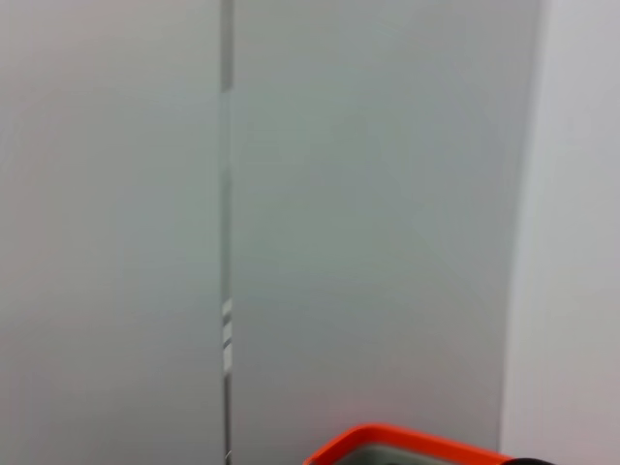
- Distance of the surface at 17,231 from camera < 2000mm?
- Yes.
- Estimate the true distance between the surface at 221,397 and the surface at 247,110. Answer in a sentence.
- The vector from the surface at 221,397 to the surface at 247,110 has a length of 395mm.
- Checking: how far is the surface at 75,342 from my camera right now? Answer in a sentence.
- The image puts the surface at 75,342 at a depth of 787mm.
